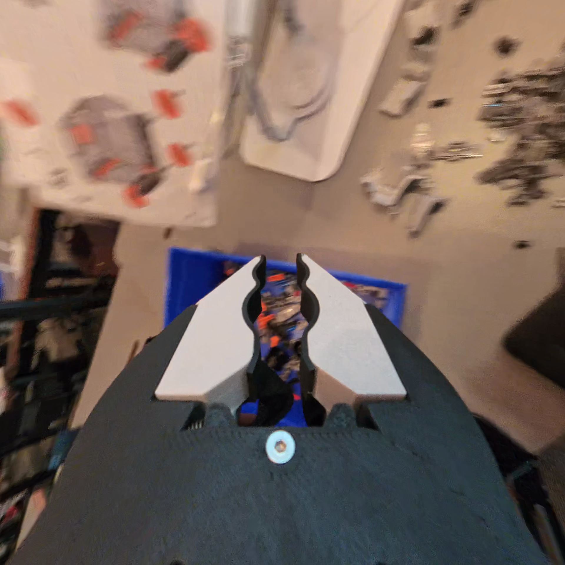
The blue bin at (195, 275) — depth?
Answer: 36.6 cm
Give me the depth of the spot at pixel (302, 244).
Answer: 33.4 cm
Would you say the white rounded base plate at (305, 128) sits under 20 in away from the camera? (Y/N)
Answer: Y
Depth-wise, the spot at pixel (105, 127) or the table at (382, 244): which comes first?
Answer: the spot at pixel (105, 127)
